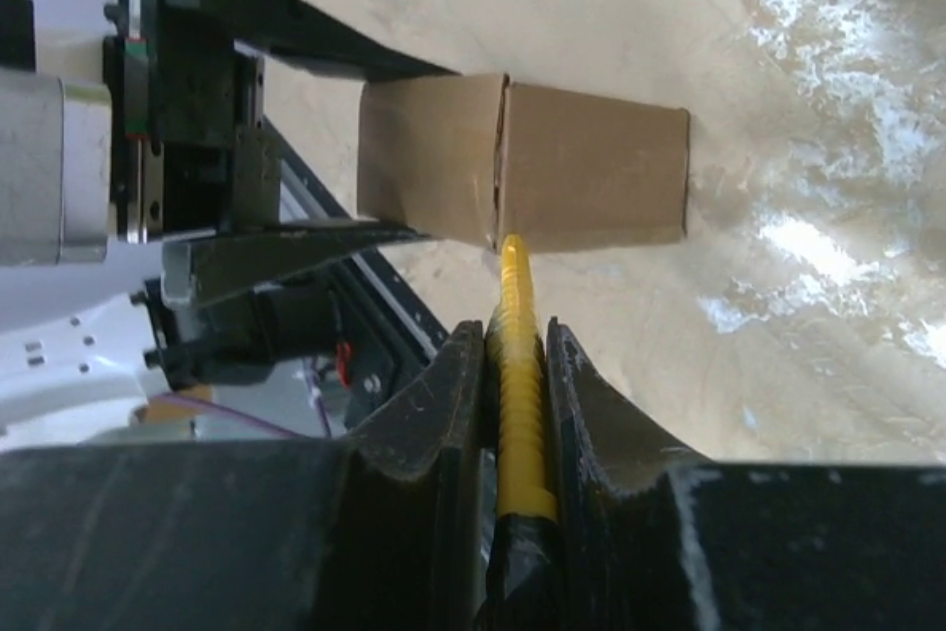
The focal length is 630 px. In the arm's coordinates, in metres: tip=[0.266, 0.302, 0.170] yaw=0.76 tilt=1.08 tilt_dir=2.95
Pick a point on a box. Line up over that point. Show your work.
Box: at (472, 160)
Spot straight below the gripper: (805, 281)
Gap right in the image ≈ -0.070 m
Gap up in the image ≈ 0.047 m
Image right, in the arm's axes = (cos(yaw), sin(yaw)) = (cos(0.76), sin(0.76)) = (0.725, 0.689)
Image up, in the arm's axes = (-sin(yaw), cos(yaw)) = (-0.689, 0.725)
Move = gap right · image right + gap up · image up = -0.070 · (0.725, 0.689) + 0.047 · (-0.689, 0.725) = (-0.083, -0.014) m
Target = tip + move = (0.266, 0.302) + (-0.083, -0.014) = (0.183, 0.288) m
Length of the move = √((-0.083)² + (-0.014)²) = 0.084 m
Lined up to begin with (within 0.02 m)? 0.084 ≥ 0.02, so no
